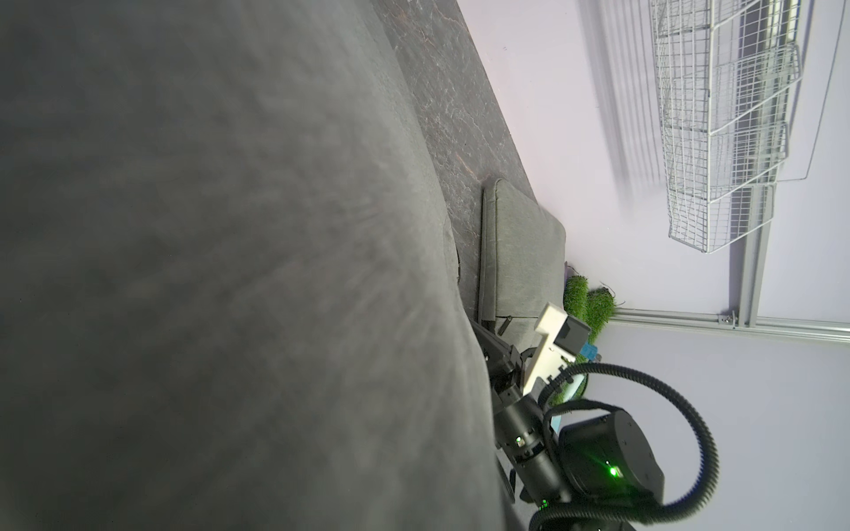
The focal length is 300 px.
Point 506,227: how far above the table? 4.6 centimetres
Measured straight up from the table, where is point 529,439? 17.0 centimetres
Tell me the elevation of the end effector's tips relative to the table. 22.7 centimetres
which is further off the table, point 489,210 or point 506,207 point 506,207
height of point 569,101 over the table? 11.5 centimetres
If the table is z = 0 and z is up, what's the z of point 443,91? 0.0 centimetres
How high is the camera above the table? 29.1 centimetres
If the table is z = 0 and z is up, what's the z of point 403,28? 0.0 centimetres
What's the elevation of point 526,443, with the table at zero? 16.8 centimetres
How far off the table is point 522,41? 6.8 centimetres
